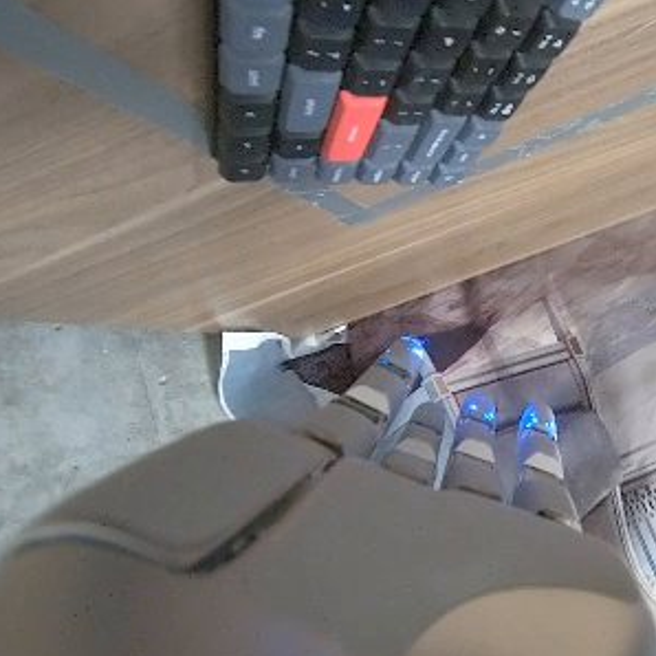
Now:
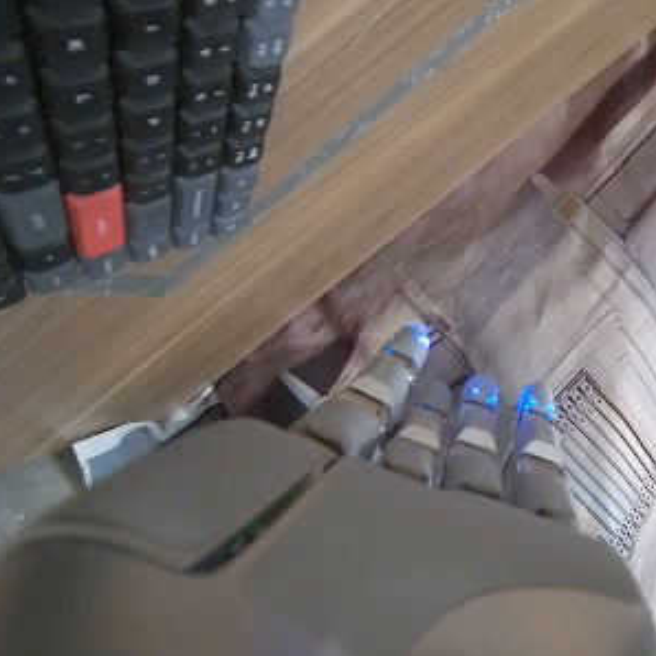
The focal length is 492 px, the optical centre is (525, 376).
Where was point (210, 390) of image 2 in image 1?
[343, 329]
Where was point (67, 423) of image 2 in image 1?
[225, 313]
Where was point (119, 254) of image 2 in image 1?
[351, 168]
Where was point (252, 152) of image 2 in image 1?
[506, 108]
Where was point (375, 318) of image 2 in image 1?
[511, 316]
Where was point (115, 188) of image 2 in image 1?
[382, 99]
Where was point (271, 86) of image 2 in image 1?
[561, 44]
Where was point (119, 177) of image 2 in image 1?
[391, 89]
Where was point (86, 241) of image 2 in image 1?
[334, 143]
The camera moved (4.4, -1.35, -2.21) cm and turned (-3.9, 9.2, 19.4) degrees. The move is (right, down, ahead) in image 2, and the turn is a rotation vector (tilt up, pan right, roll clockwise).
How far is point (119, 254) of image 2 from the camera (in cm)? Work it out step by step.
Same point in image 1: (351, 168)
Lens distortion: small, but non-square pixels can throw off triangulation
Depth ≈ 22.3 cm
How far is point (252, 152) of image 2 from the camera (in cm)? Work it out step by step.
Same point in image 1: (506, 108)
Lens distortion: small, but non-square pixels can throw off triangulation
Depth ≈ 21.7 cm
